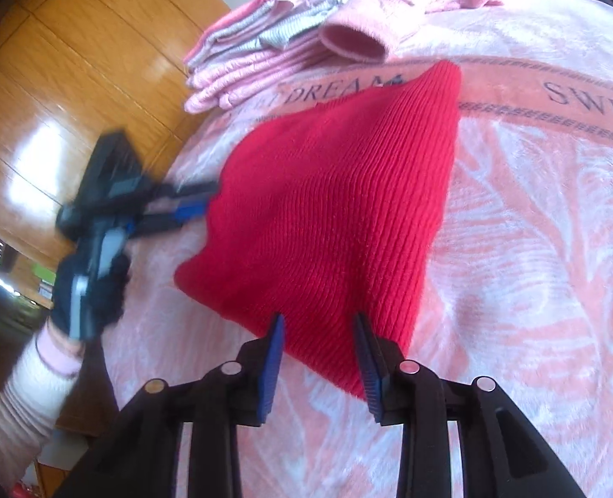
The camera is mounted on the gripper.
What's the range from the camera to point (524, 296)?
1: 10.6cm
2: 15.8cm
3: 7.1cm
4: 23.6cm
1

Taking depth into account, what's the distance between point (126, 356) and point (265, 442)?
1: 21.5cm
2: 31.6cm
2

Range to point (452, 417)?
1: 9.4cm
2: 6.2cm
2

